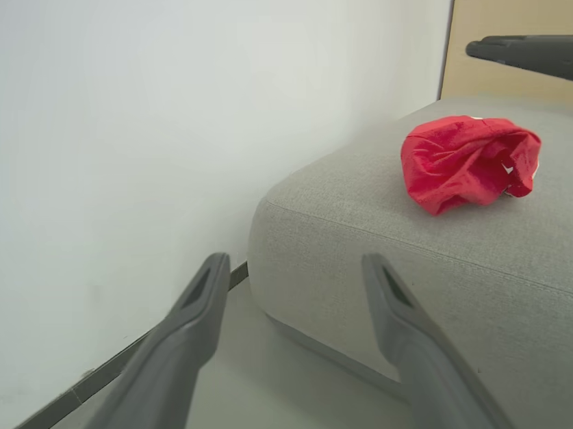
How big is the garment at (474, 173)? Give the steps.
Actual size ~ 10.8 cm
Endpoints: (462, 116), (482, 205)
Size in pixels = sqrt((482 - 462)**2 + (205 - 116)**2) = 91 px
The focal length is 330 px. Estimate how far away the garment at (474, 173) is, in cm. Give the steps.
Distance from the camera = focal length * actual size / size in pixels = 330 * 10.8 / 91 = 39.2 cm
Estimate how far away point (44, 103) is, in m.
0.438
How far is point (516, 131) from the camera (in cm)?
35.8
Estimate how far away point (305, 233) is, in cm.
48.4
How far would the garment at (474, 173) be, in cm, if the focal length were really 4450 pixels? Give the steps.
Distance from the camera = focal length * actual size / size in pixels = 4450 * 10.8 / 91 = 528.1 cm
